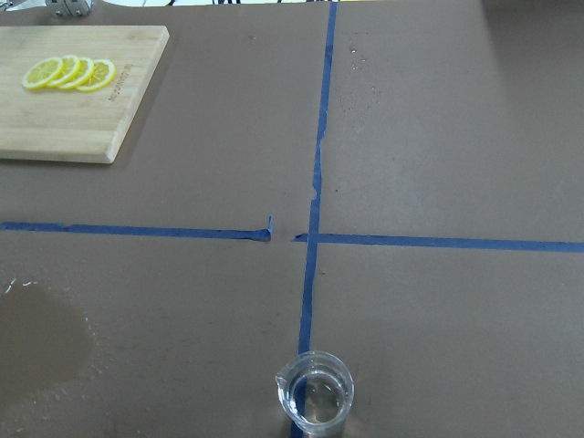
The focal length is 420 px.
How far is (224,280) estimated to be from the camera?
0.40 m

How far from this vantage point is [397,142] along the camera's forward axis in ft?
1.54

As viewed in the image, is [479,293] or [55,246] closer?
[479,293]

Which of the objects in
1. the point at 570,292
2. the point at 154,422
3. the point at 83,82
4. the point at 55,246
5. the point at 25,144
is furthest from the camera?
the point at 83,82

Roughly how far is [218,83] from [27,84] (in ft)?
0.80

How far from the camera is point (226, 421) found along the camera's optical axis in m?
0.33

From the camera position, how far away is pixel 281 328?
36.8cm

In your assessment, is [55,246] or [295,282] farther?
[55,246]

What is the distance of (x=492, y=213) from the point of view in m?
0.41

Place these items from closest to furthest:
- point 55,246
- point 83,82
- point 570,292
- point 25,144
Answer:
1. point 570,292
2. point 55,246
3. point 25,144
4. point 83,82

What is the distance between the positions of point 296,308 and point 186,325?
9.9 centimetres

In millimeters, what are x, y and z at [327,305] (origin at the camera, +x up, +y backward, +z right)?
(-78, -376, 30)

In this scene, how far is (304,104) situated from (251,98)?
68 millimetres

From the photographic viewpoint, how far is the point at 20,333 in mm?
385

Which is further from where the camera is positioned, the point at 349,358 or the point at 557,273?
the point at 557,273

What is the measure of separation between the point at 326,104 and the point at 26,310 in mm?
385

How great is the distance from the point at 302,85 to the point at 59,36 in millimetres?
364

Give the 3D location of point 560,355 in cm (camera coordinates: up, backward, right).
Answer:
(-11.1, -33.8, 21.5)

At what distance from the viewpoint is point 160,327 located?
378 millimetres

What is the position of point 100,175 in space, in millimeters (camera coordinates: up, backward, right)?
(48, -479, -218)

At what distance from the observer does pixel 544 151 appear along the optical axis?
0.45 m

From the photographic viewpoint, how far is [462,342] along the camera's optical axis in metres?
0.35

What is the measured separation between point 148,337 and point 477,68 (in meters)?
0.48
